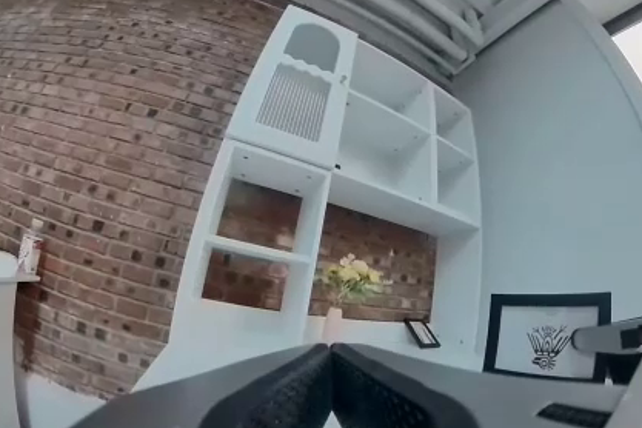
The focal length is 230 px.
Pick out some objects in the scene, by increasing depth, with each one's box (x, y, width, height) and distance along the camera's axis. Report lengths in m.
1. white shelf cabinet: [137, 6, 345, 384]; 0.636 m
2. pink vase: [322, 306, 21, 39]; 0.674 m
3. yellow flower bouquet: [319, 254, 71, 54]; 0.723 m
4. small black photo frame: [403, 319, 37, 30]; 0.864 m

